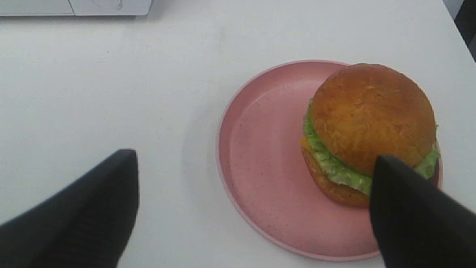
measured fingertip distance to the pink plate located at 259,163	27.4cm.
